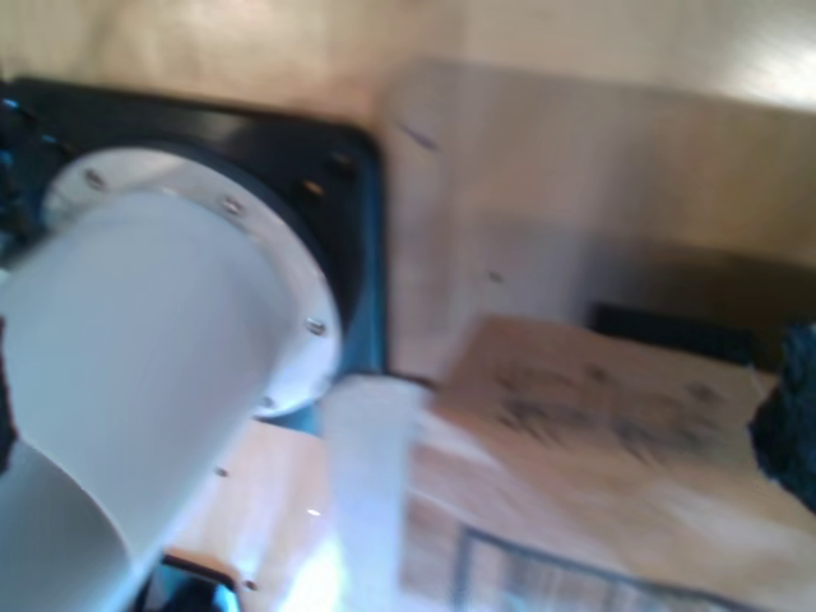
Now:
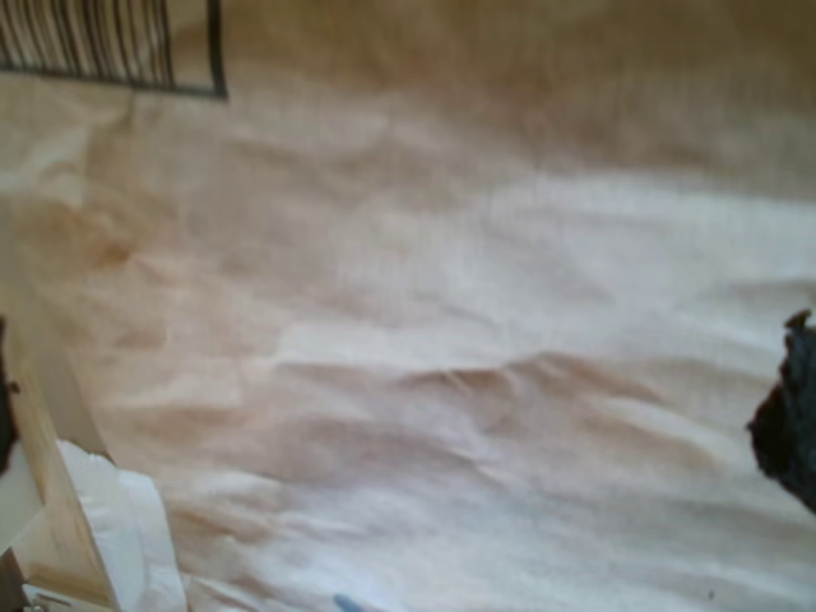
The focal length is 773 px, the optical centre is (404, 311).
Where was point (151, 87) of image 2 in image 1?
out of view
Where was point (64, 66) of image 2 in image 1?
out of view
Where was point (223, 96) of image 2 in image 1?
out of view
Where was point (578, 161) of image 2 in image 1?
out of view
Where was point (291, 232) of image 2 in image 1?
out of view
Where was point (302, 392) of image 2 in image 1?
out of view
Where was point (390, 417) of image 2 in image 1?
out of view
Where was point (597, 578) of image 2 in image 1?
out of view
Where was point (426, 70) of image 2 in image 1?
out of view
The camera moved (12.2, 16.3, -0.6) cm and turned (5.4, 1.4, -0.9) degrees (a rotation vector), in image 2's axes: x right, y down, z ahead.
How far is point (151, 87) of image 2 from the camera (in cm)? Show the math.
Same point in image 1: out of view, so can't triangulate
Depth by eye ≈ 19.2 cm
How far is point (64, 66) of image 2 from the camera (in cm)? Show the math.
Same point in image 1: out of view, so can't triangulate
Depth by eye ≈ 19.7 cm
